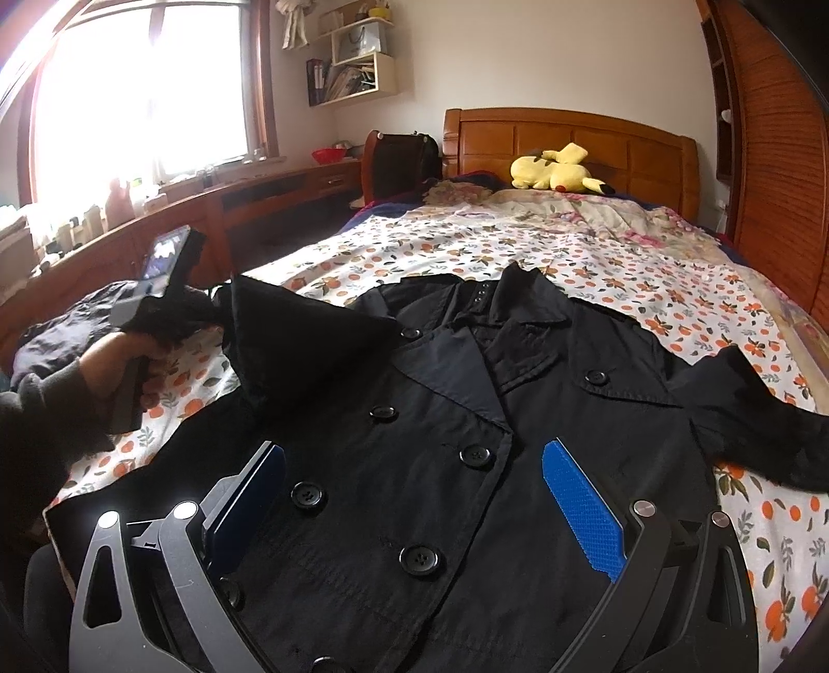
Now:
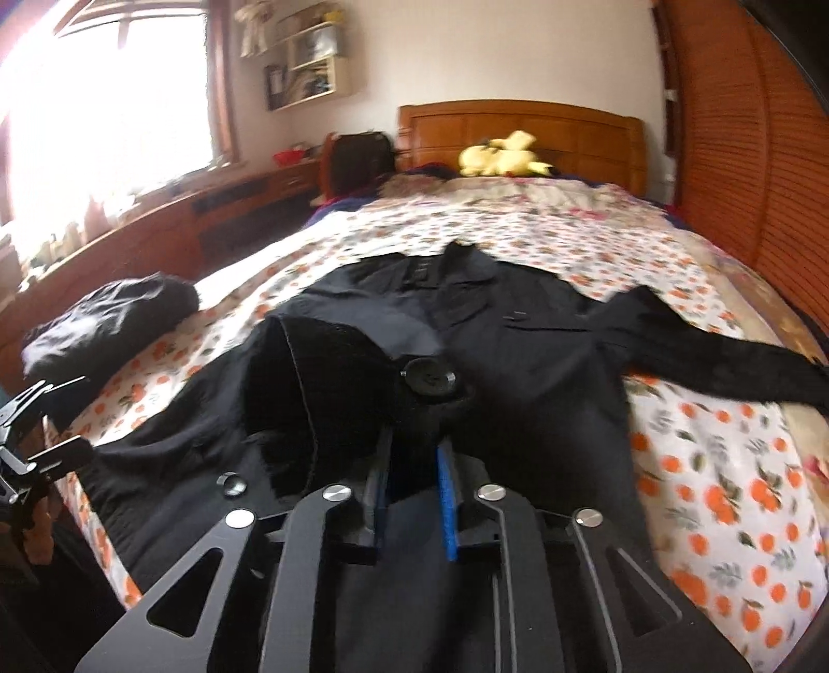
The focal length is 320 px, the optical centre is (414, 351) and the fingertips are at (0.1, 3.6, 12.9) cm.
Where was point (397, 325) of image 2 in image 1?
[453, 383]
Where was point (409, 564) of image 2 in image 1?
out of view
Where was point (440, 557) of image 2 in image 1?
out of view
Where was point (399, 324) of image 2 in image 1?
[457, 379]
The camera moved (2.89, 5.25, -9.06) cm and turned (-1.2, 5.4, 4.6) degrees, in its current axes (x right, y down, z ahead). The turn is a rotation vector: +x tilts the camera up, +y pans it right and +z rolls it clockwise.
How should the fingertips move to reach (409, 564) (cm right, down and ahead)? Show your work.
Same point in image 1: out of view, so can't triangulate
Depth by eye: about 15.5 cm
Right of the camera: about -0.3 cm
Down from the camera: about 12.3 cm
From the fingertips = (right, down, depth) - fingertips = (-0.3, 12.3, 15.5) - (0.1, 3.6, 12.9) = (-0.4, 8.7, 2.6) cm
Would the fingertips close on that exact spot? no
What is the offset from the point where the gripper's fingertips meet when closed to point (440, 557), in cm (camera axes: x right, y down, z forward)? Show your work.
Same point in image 1: out of view, so can't triangulate
Depth by eye: about 15.6 cm
Right of the camera: about 1.5 cm
Down from the camera: about 11.9 cm
From the fingertips = (right, down, depth) - fingertips = (1.5, 11.9, 15.6) - (0.1, 3.6, 12.9) = (1.4, 8.3, 2.7) cm
Would the fingertips close on that exact spot? no
